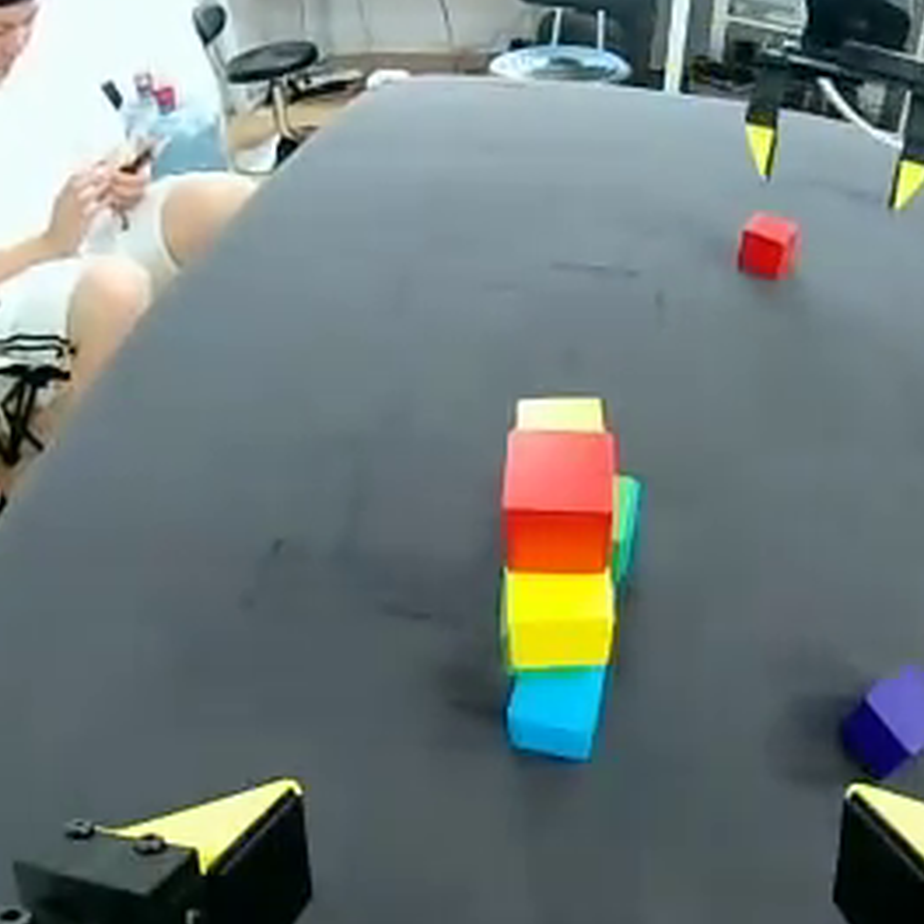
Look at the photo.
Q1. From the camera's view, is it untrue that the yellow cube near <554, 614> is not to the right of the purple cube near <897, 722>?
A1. No.

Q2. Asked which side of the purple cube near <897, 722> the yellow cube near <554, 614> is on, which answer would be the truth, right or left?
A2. Left.

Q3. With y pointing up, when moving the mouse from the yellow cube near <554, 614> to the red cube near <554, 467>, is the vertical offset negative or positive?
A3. Positive.

